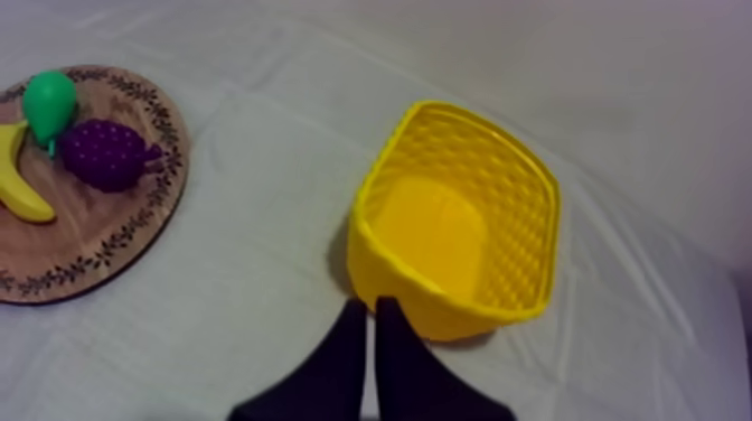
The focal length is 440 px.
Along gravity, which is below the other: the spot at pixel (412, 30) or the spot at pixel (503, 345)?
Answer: Of the spot at pixel (412, 30) and the spot at pixel (503, 345), the spot at pixel (503, 345) is lower.
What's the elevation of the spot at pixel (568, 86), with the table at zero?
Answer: Relative to the table, the height of the spot at pixel (568, 86) is 100 mm.
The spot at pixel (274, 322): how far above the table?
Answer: Measured up from the table, the spot at pixel (274, 322) is at 0 mm.
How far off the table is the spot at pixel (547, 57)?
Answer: Relative to the table, the height of the spot at pixel (547, 57) is 120 mm.
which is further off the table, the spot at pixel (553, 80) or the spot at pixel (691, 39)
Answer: Of the spot at pixel (553, 80) and the spot at pixel (691, 39), the spot at pixel (691, 39) is higher.
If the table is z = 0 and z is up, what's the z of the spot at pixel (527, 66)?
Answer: Relative to the table, the height of the spot at pixel (527, 66) is 92 mm.
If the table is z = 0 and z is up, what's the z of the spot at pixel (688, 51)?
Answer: Measured up from the table, the spot at pixel (688, 51) is at 254 mm.
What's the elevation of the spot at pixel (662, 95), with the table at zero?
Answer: The spot at pixel (662, 95) is 176 mm above the table.
